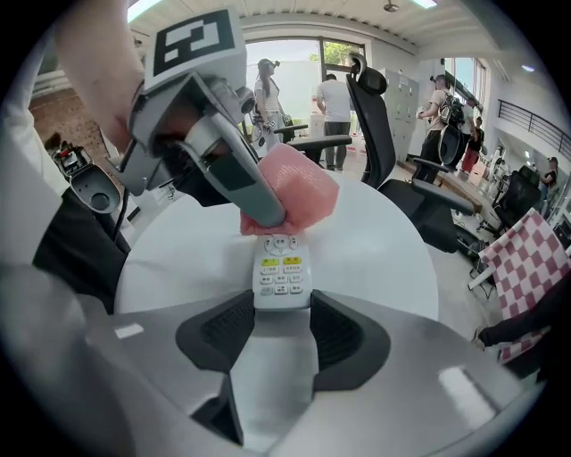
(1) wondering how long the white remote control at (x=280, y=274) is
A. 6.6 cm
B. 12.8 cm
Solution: A.
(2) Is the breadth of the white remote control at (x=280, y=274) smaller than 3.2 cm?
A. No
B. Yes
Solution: A.
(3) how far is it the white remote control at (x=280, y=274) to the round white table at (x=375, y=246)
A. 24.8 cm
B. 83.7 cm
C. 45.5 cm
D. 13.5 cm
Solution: D.
